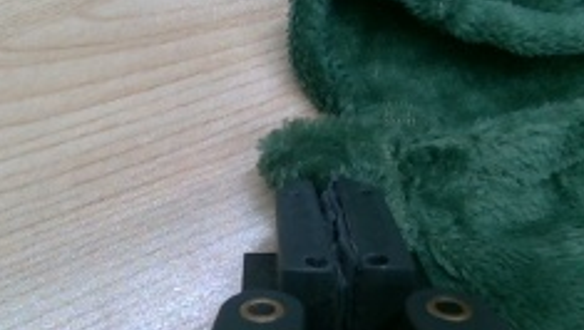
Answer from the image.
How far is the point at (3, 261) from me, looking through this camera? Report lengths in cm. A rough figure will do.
That's 10 cm.
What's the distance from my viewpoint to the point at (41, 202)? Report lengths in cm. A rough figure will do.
It's 11 cm away.
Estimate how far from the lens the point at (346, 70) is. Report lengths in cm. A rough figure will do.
I'd estimate 11 cm.
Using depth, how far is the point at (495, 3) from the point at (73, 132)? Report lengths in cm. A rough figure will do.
Close to 10 cm.
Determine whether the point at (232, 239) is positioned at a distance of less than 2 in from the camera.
No
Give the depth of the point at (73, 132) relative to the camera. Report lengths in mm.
Looks like 117 mm.
